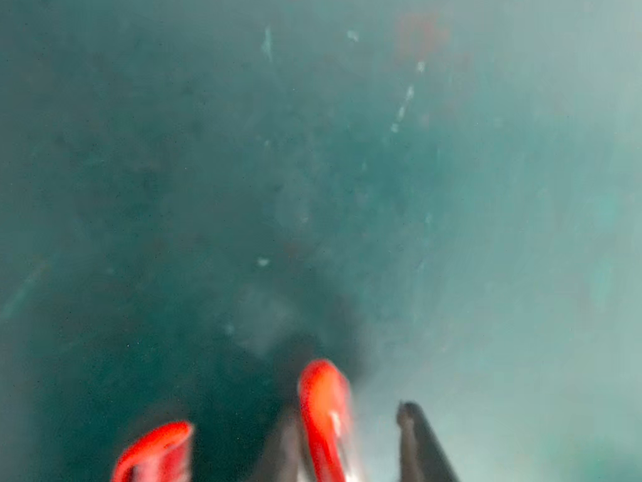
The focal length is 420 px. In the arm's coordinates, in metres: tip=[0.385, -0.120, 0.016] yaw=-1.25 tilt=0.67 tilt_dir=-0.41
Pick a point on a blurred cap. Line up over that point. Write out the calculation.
Blurred cap: pixel (324, 418)
Going straight down, the gripper lands at: (344, 429)
Offset right in the image ≈ -0.004 m
Offset up in the image ≈ 0.003 m
Image right, in the arm's axes = (cos(yaw), sin(yaw)) = (cos(-1.25), sin(-1.25)) = (0.315, -0.949)
Image up, in the arm's axes = (-sin(yaw), cos(yaw)) = (0.949, 0.315)
Move = offset right · image right + offset up · image up = -0.004 · (0.315, -0.949) + 0.003 · (0.949, 0.315) = (0.002, 0.005) m
New position = tip + move = (0.385, -0.120) + (0.002, 0.005) = (0.387, -0.115) m
Length of the move = √(0.002² + 0.005²) = 0.005 m
Lined up before the move (within 0.02 m)? 0.005 < 0.02, so yes
